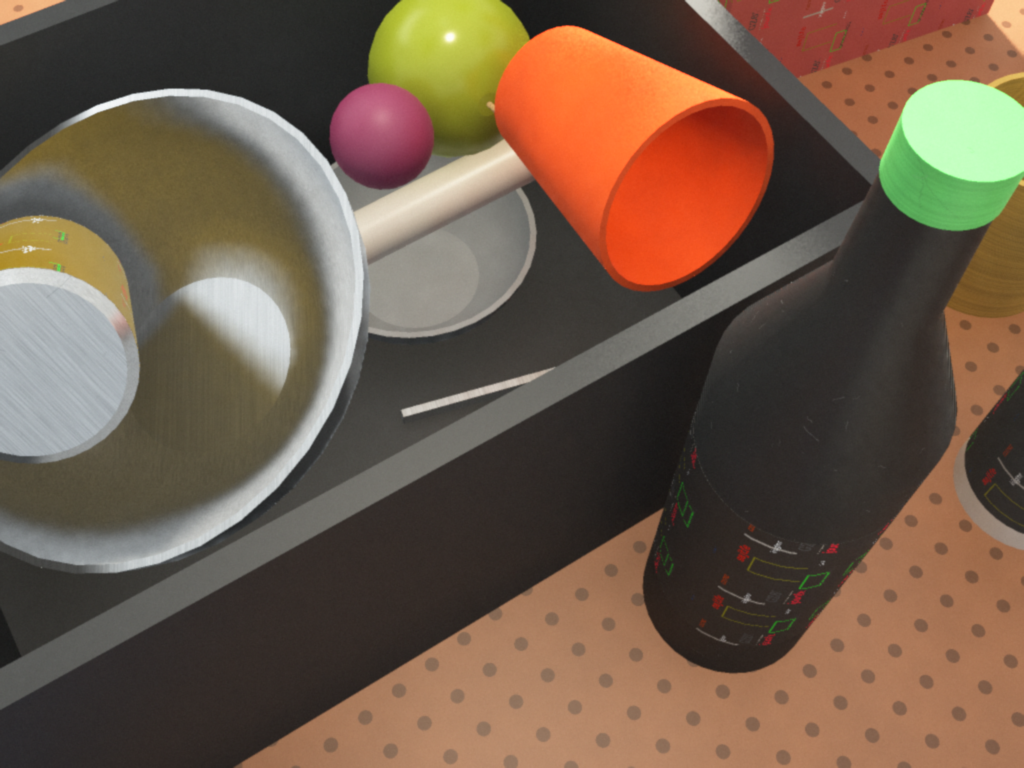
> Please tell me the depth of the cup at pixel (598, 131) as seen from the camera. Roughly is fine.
Depth: 40cm.
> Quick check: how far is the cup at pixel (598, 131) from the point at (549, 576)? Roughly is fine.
Around 21cm.
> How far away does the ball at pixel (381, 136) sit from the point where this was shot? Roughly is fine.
44cm or so.
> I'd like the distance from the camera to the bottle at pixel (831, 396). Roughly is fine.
About 31cm from the camera.
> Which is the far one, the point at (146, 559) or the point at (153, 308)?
The point at (153, 308), by depth.
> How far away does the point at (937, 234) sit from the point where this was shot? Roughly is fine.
Estimated at 26cm.
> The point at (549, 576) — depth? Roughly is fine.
That's 51cm.
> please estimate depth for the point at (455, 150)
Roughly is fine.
That's 49cm.
